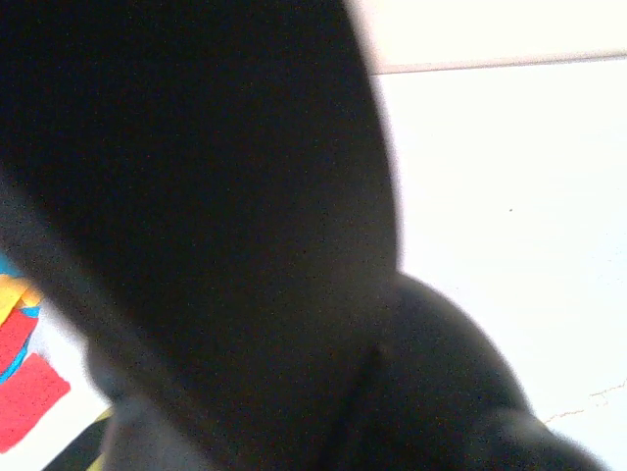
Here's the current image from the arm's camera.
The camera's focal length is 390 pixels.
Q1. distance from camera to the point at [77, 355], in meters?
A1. 0.321 meters

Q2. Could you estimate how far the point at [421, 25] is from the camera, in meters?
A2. 0.460 meters

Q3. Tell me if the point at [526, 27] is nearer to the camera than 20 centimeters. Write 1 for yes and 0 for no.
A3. 0

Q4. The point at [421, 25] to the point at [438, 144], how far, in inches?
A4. 6.6 inches

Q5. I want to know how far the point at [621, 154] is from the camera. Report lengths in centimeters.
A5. 36.5 centimeters

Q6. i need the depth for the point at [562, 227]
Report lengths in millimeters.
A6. 328 millimeters

